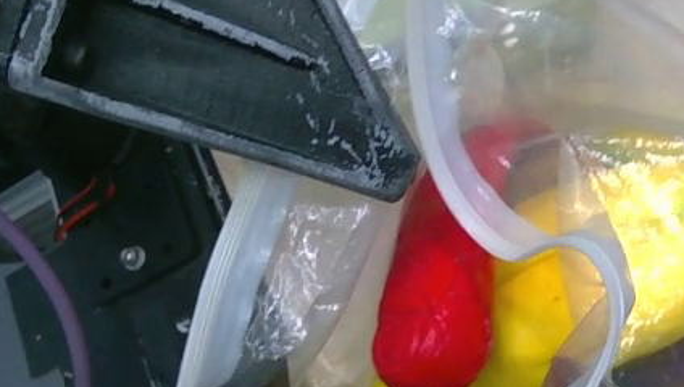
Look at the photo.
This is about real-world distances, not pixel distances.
Prompt: For the log: distance between point [265, 212] and point [184, 278]? A rough figure will do. Tell me briefly.
Response: The estimated distance from point [184, 278] to point [265, 212] is 0.25 m.

Prompt: Which lies at the greater depth: point [58, 334] or point [265, 212]? Answer in a sentence.
Response: When point [58, 334] and point [265, 212] are compared by camera distance, the farther is point [58, 334].

Prompt: Who's farther from the camera here, point [296, 334] or point [184, 278]? Tell me briefly.
Response: For point [296, 334] versus point [184, 278], the deeper object is point [184, 278].

